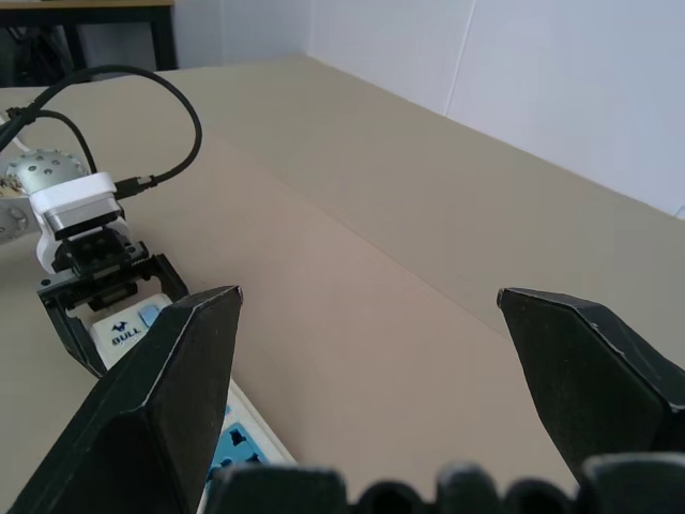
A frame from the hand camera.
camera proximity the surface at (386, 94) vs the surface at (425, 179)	the surface at (425, 179)
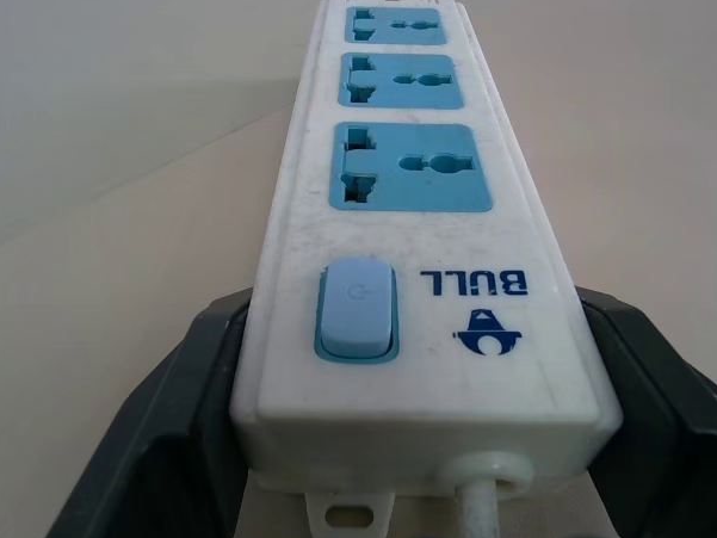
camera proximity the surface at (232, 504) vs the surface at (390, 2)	the surface at (232, 504)
